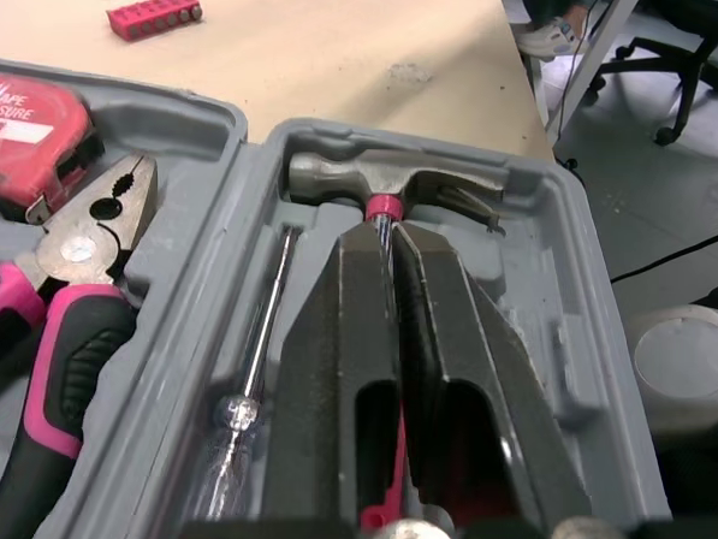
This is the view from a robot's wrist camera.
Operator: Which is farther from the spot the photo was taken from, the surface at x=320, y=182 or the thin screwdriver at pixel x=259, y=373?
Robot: the surface at x=320, y=182
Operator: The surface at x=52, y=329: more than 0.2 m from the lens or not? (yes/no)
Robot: No.
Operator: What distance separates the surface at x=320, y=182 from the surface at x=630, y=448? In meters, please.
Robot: Around 0.125 m, point to point.
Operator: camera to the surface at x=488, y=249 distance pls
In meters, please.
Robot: About 0.160 m.
